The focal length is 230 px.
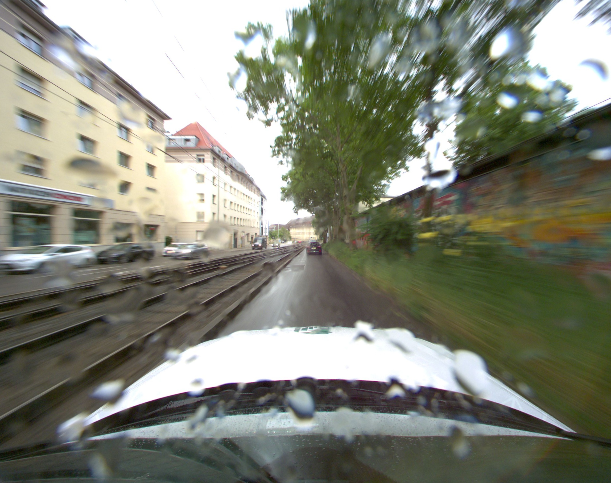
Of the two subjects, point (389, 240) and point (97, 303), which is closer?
point (97, 303)

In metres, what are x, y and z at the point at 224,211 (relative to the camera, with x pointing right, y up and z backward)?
(-15.61, 5.13, -41.68)

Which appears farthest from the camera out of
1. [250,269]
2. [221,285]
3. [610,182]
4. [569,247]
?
[250,269]

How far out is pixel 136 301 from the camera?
5.31 meters

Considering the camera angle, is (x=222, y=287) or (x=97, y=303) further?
(x=222, y=287)

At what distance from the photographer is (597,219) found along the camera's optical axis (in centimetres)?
528

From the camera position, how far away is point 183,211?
118 feet

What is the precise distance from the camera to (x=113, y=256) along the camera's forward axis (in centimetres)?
1645

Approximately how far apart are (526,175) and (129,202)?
100ft

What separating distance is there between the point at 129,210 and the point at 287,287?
2520 cm

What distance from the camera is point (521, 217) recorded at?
7.18 metres

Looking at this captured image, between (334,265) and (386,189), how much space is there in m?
16.9

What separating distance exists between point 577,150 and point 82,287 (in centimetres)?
1415

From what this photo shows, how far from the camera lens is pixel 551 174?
6310 millimetres

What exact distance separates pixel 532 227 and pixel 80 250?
72.6ft

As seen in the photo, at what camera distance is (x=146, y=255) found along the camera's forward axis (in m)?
19.6

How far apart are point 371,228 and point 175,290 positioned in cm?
733

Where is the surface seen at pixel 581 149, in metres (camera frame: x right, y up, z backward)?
(6.67, 2.19, -5.62)

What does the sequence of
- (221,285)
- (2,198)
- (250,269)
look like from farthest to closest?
(2,198) > (250,269) > (221,285)

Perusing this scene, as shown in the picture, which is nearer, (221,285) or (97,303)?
(97,303)

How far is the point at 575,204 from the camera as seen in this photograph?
18.8ft

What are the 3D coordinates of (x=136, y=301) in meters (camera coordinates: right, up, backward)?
(-4.04, -1.40, -5.33)

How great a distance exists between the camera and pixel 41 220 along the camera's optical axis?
3852cm
